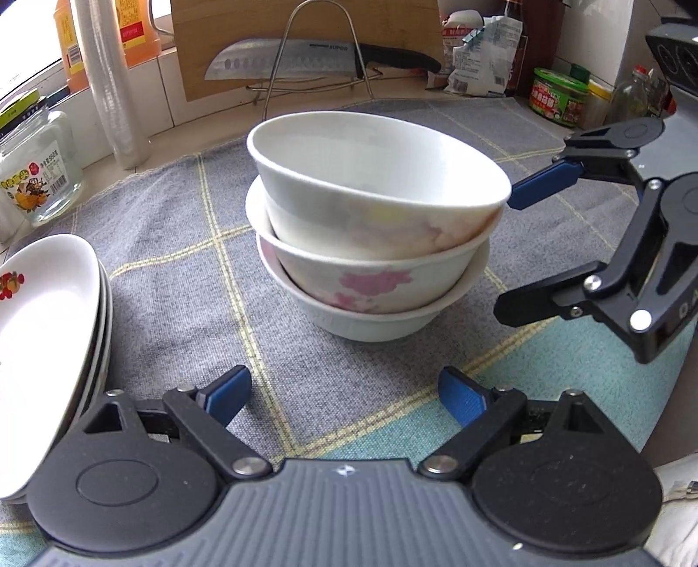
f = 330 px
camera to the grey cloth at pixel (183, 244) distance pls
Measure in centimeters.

21.8 centimeters.

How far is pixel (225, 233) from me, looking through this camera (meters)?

About 0.223 meters from the camera.

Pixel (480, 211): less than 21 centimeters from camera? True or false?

True.

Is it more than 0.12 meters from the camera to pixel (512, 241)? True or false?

True.

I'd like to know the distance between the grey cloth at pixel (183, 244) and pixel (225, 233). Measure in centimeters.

They're about 3.3 centimeters apart.

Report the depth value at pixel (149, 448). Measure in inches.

Roughly 2.2 inches.

